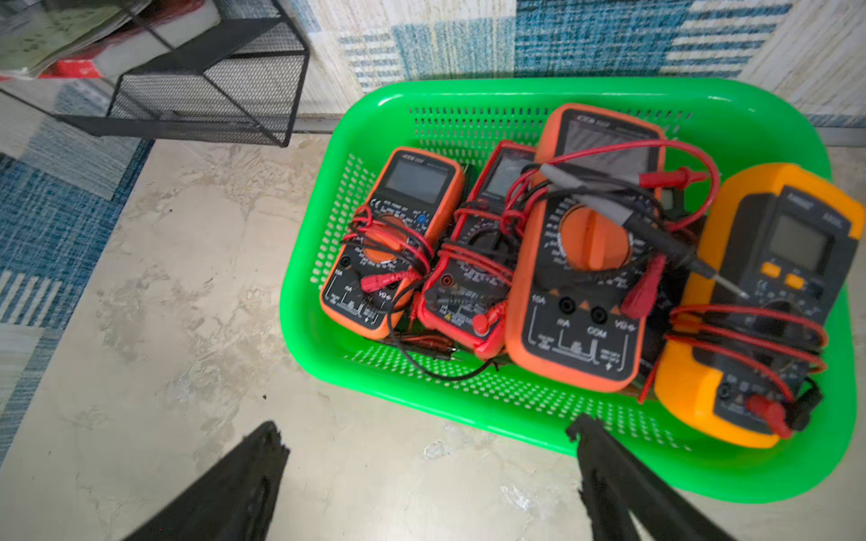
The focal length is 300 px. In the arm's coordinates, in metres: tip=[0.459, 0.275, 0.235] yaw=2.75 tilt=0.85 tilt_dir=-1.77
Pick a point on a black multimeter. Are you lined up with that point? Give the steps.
Black multimeter: pixel (416, 194)
Spot straight below the gripper: (467, 416)
Error right in the image ≈ -0.042 m
Error up in the image ≈ 0.176 m
Image right, in the arm's axes = (cos(yaw), sin(yaw)) = (cos(2.75), sin(2.75)) = (-0.924, 0.382)
Image up, in the arm's axes = (-sin(yaw), cos(yaw)) = (-0.382, -0.924)
Move = error right × image right + error up × image up = -0.042 × (-0.924, 0.382) + 0.176 × (-0.382, -0.924) = (-0.028, -0.179) m
Goal = tip + move = (0.459, 0.275) + (-0.028, -0.179) = (0.431, 0.096) m
Distance to move = √((-0.028)² + (-0.179)²) = 0.181 m
Lined up (within 0.02 m)? 0.181 ≥ 0.02, so no
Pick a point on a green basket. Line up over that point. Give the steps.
Green basket: pixel (452, 119)
Spot straight below the gripper: (467, 416)
Error right in the image ≈ -0.006 m
Error up in the image ≈ 0.254 m
Image right, in the arm's axes = (cos(yaw), sin(yaw)) = (cos(2.75), sin(2.75)) = (-0.924, 0.382)
Image up, in the arm's axes = (-sin(yaw), cos(yaw)) = (-0.382, -0.924)
Move = error right × image right + error up × image up = -0.006 × (-0.924, 0.382) + 0.254 × (-0.382, -0.924) = (-0.091, -0.237) m
Goal = tip + move = (0.459, 0.275) + (-0.091, -0.237) = (0.368, 0.038) m
Distance to move = √((-0.091)² + (-0.237)²) = 0.254 m
Already lined up (within 0.02 m)? 0.254 ≥ 0.02, so no
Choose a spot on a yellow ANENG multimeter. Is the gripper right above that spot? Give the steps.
Yellow ANENG multimeter: pixel (783, 230)
Spot straight below the gripper: (467, 416)
Error right in the image ≈ 0.177 m
Error up in the image ≈ 0.092 m
Image right, in the arm's axes = (cos(yaw), sin(yaw)) = (cos(2.75), sin(2.75)) = (-0.924, 0.382)
Image up, in the arm's axes = (-sin(yaw), cos(yaw)) = (-0.382, -0.924)
Move = error right × image right + error up × image up = 0.177 × (-0.924, 0.382) + 0.092 × (-0.382, -0.924) = (-0.199, -0.017) m
Goal = tip + move = (0.459, 0.275) + (-0.199, -0.017) = (0.260, 0.258) m
Distance to move = √((-0.199)² + (-0.017)²) = 0.200 m
Lined up (within 0.02 m)? 0.200 ≥ 0.02, so no
